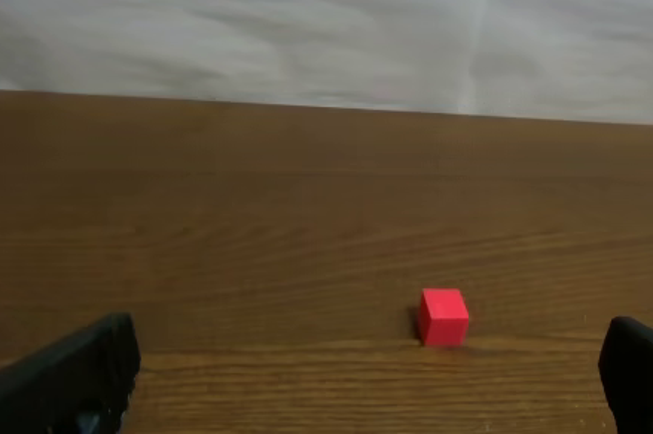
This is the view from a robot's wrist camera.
Operator: What's the depth of the red cube in this frame in m? Roughly is fine. Return JSON.
Robot: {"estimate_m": 0.31}
Operator: Tell me how wide the red cube is. I need it in m. Roughly is fine. Return JSON.
Robot: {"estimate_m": 0.03}
